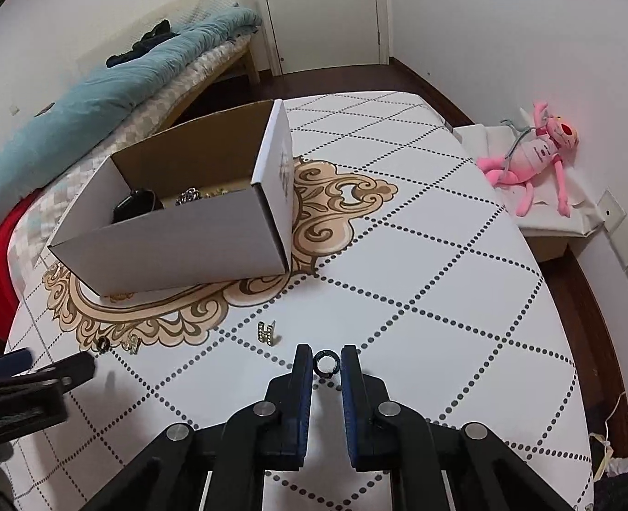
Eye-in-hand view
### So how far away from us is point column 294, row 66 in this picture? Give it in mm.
Close to 1901 millimeters.

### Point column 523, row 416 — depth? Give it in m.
The depth is 0.101 meters.

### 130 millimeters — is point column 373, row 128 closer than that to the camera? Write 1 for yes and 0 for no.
0

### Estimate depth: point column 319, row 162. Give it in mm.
Looks like 254 millimeters.

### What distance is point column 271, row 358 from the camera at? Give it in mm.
It's about 147 millimeters away.

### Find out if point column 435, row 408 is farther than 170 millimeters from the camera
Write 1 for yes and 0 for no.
0

